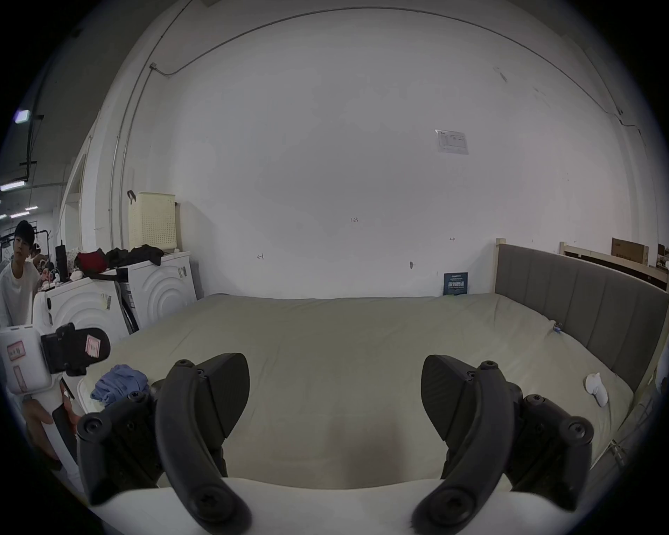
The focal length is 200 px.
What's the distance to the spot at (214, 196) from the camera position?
1252 millimetres.
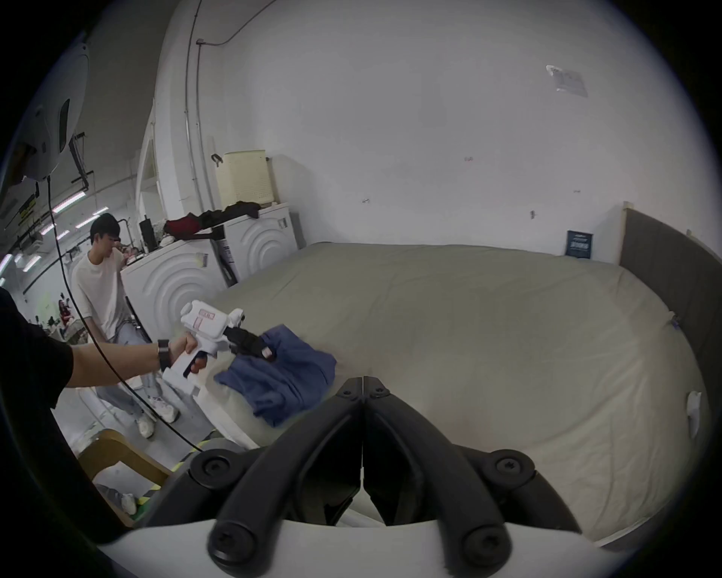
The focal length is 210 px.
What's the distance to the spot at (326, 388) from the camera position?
377 millimetres.
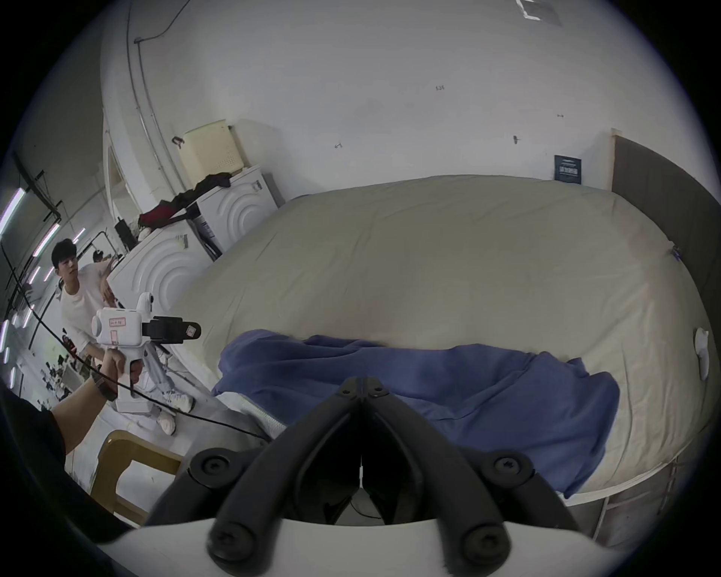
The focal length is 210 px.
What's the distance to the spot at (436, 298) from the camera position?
376 millimetres.
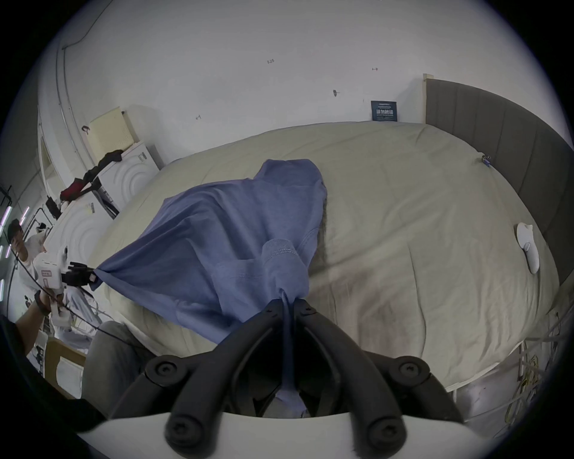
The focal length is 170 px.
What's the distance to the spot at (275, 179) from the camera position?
380 millimetres.
